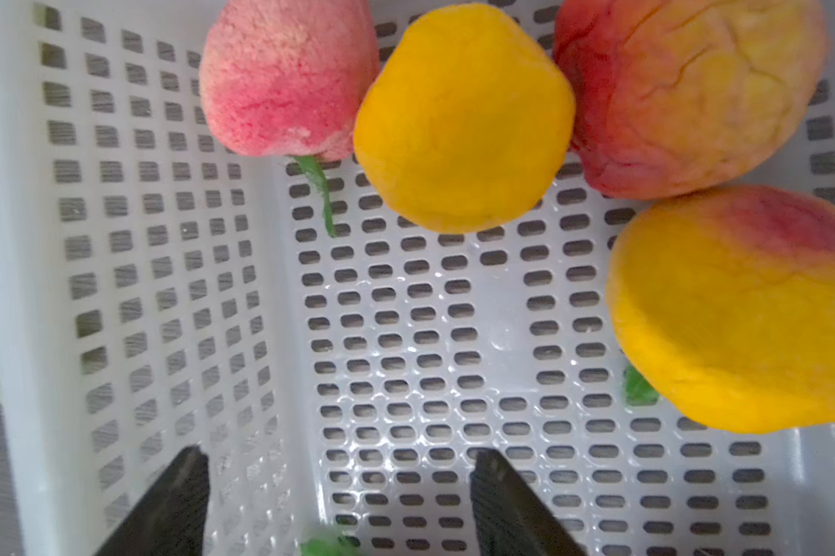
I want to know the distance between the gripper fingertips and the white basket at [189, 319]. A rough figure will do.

0.09 metres.

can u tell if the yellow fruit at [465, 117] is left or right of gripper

I'm going with right.

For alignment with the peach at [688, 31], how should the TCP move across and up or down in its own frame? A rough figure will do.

Move 0.08 metres to the right and 0.08 metres up.

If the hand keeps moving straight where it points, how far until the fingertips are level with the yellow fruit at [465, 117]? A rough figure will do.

Roughly 0.05 metres ahead of the tips.

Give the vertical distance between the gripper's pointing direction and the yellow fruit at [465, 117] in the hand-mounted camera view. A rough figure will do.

Approximately 0.06 metres up.

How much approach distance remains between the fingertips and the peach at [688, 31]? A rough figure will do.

About 0.05 metres along the axis.

